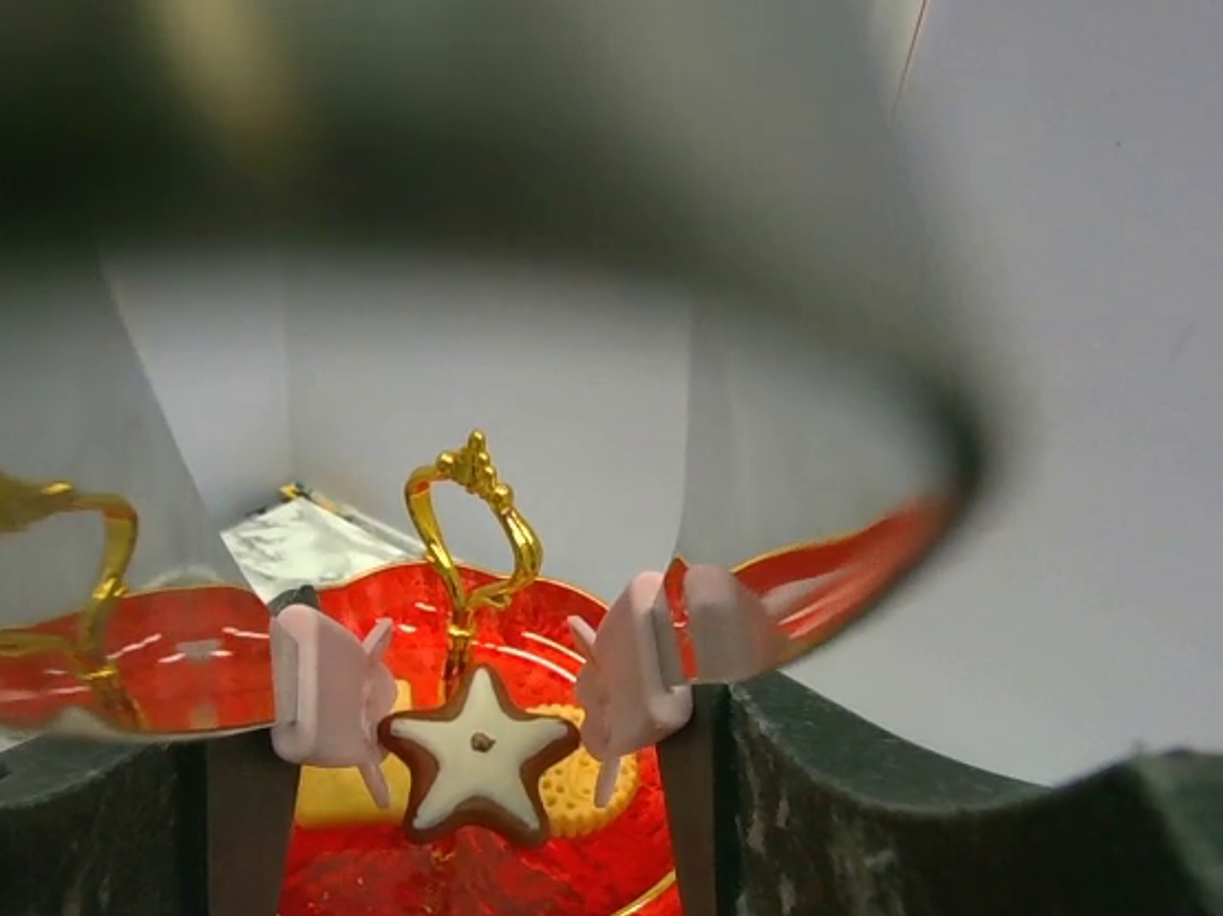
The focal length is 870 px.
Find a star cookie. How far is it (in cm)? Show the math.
Position in the image: (480, 755)
Opposite edges: (473, 823), (483, 667)
Apparent span = sqrt((483 - 473)^2 + (823 - 667)^2) = 156 px
Real span: about 4.0 cm
Depth = focal length * real span / apparent span = 870 * 4.0 / 156 = 22.3 cm
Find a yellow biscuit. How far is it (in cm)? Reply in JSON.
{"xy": [568, 784], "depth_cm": 26.2}
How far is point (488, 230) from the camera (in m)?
0.64
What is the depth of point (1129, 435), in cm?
43.8
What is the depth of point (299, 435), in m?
0.86
